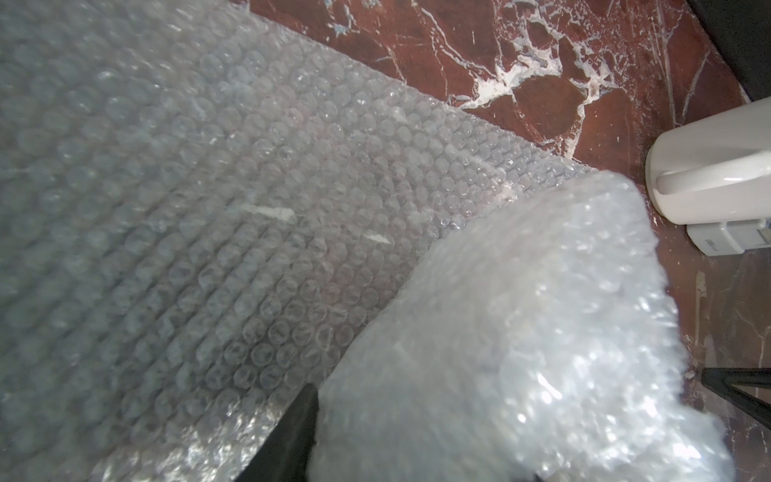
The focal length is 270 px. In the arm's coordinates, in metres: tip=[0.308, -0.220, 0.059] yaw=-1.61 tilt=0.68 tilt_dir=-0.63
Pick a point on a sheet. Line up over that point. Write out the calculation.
Sheet: pixel (209, 188)
Going straight down, the gripper lands at: (348, 354)
Error right in the picture ≈ -0.062 m
Error up in the picture ≈ 0.073 m
Picture right, in the arm's axes = (cos(yaw), sin(yaw)) = (cos(-1.61), sin(-1.61)) = (-0.039, -0.999)
Picture up, in the arm's axes = (-sin(yaw), cos(yaw)) = (0.999, -0.039)
Move = error right × picture right + error up × picture up = -0.062 × (-0.039, -0.999) + 0.073 × (0.999, -0.039) = (0.075, 0.059) m
Target = tip + move = (0.308, -0.220) + (0.075, 0.059) = (0.383, -0.161) m
Distance to move = √(0.075² + 0.059²) = 0.095 m
Lined up before moving (within 0.02 m)? 0.095 ≥ 0.02, so no
